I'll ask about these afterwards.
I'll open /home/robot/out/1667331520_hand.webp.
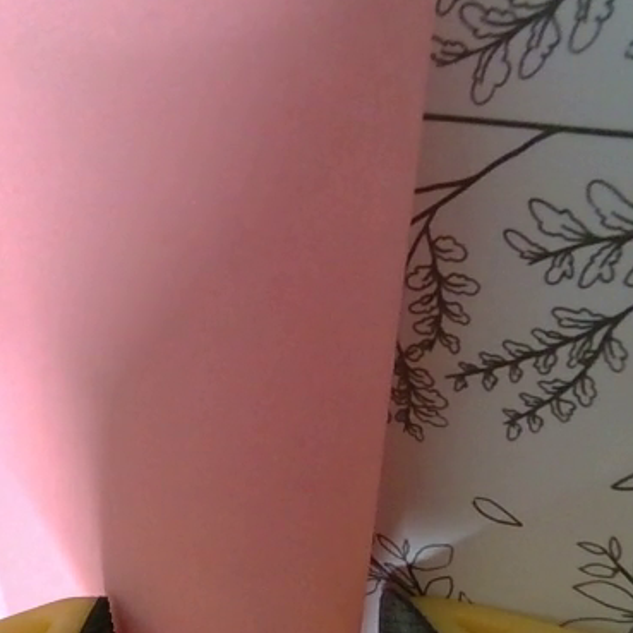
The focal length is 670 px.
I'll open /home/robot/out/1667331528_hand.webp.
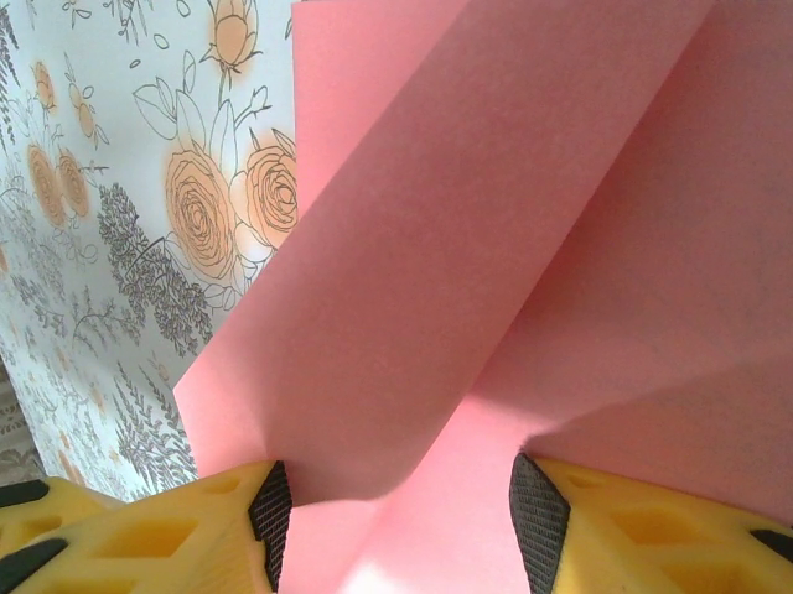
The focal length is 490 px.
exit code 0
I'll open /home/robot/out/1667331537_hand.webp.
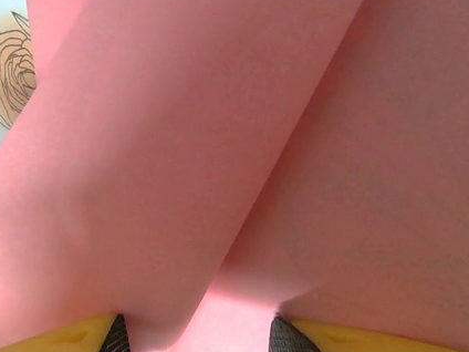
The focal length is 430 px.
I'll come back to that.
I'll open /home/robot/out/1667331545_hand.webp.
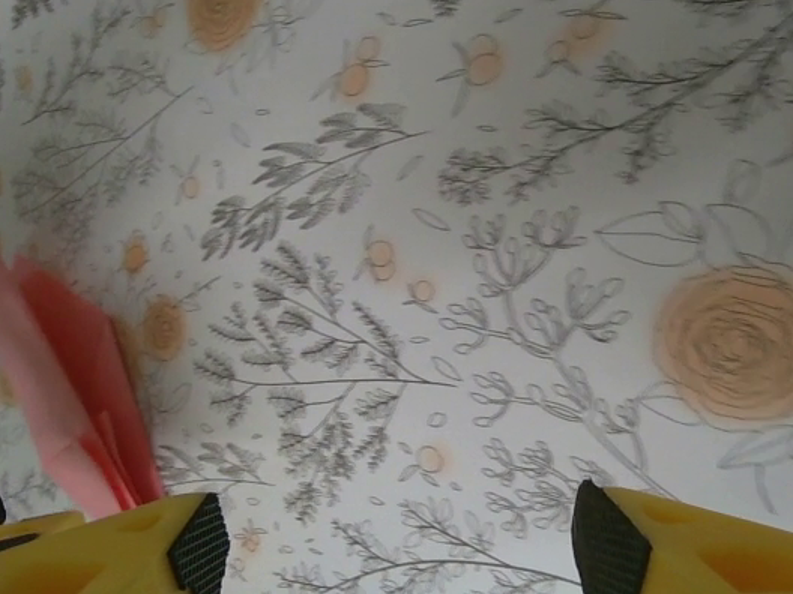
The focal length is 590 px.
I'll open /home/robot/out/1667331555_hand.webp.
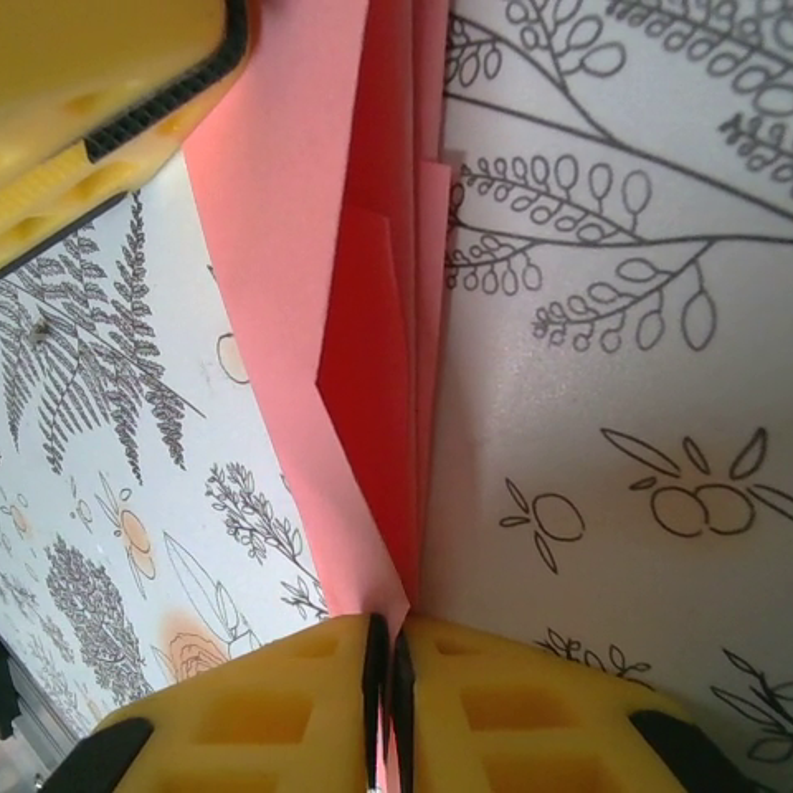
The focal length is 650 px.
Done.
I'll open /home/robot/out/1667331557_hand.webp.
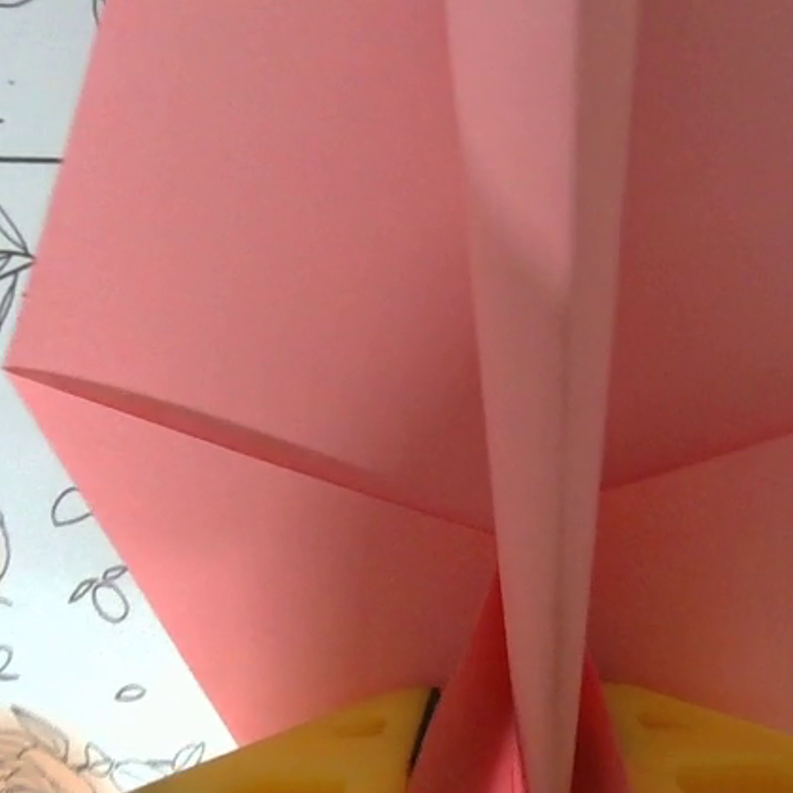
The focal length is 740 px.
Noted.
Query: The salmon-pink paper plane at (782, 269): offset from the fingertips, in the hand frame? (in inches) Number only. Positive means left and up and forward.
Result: -1.2, 2.1, 0.6
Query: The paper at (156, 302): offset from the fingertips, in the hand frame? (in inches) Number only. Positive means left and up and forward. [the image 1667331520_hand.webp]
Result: 0.5, 1.8, 0.2
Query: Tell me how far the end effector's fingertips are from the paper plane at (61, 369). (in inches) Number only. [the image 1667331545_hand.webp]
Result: 10.2
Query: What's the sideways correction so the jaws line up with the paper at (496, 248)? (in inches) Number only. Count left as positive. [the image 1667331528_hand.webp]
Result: -0.5
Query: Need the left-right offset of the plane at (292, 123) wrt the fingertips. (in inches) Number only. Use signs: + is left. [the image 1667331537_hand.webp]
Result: -0.5
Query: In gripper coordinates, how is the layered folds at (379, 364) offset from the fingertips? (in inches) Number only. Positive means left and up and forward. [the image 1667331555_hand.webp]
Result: 0.1, 1.7, -0.1
